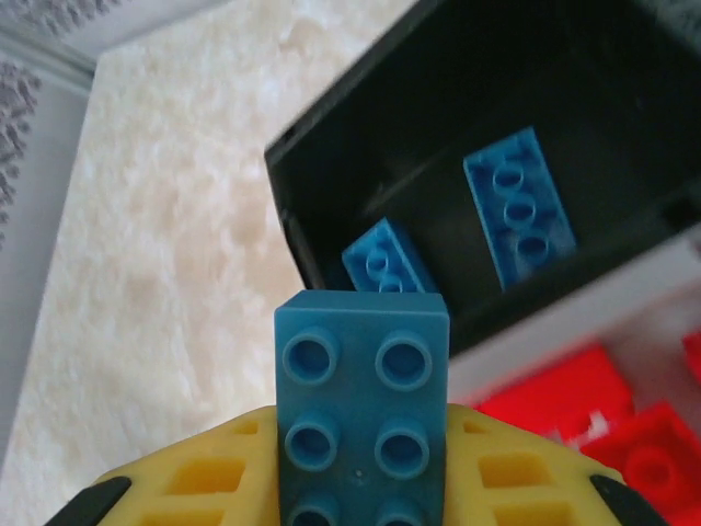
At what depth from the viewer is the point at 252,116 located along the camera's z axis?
0.335 m

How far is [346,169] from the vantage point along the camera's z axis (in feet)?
0.690

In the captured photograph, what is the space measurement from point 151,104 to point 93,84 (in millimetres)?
169

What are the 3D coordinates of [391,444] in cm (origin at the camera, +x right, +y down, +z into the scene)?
(0.7, 3.0, 7.4)

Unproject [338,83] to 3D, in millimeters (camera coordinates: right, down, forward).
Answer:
(-5, -77, 179)

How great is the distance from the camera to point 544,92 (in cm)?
20.0

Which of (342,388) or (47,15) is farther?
(47,15)

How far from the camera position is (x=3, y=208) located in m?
0.537

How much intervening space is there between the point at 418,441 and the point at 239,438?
3.1 cm

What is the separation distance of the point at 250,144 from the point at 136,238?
165 mm

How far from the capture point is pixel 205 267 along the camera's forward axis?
0.339 meters

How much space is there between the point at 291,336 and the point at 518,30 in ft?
0.547

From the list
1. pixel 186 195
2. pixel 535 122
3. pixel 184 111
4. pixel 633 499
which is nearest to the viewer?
pixel 633 499

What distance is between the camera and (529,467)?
6.6 centimetres

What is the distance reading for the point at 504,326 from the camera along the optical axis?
13.1 centimetres

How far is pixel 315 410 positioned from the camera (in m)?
0.075

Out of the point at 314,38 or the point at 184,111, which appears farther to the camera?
the point at 184,111

